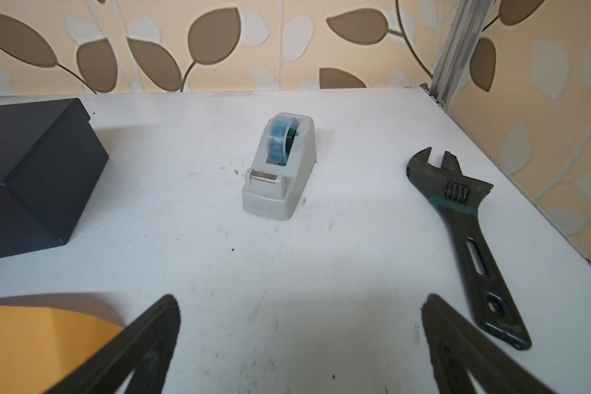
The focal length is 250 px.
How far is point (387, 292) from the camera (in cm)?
19.9
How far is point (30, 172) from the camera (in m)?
0.20
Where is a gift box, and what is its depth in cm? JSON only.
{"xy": [12, 175], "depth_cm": 18.3}
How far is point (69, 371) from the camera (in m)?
0.16
